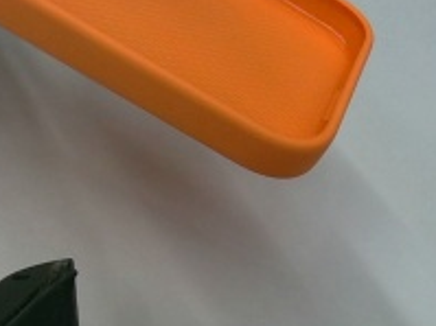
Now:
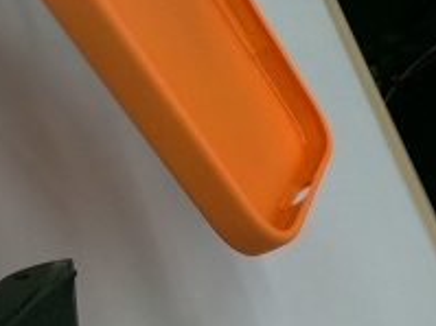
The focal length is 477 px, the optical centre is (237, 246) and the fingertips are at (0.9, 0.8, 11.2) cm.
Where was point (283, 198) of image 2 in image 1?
[328, 108]
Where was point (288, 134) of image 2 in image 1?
[326, 45]
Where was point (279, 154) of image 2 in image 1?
[318, 69]
